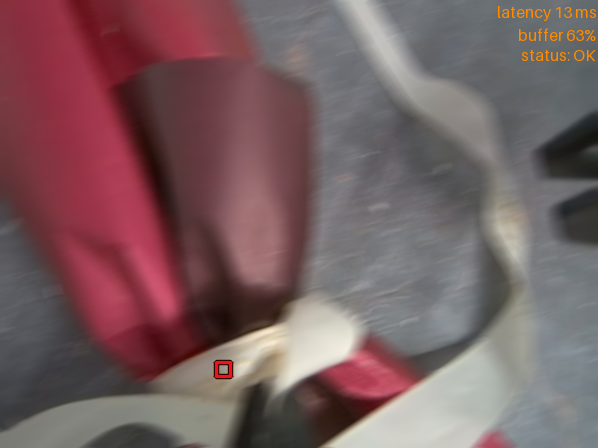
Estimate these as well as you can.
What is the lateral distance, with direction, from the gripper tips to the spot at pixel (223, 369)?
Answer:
1.5 cm left
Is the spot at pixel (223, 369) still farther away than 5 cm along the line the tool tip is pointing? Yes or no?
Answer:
no
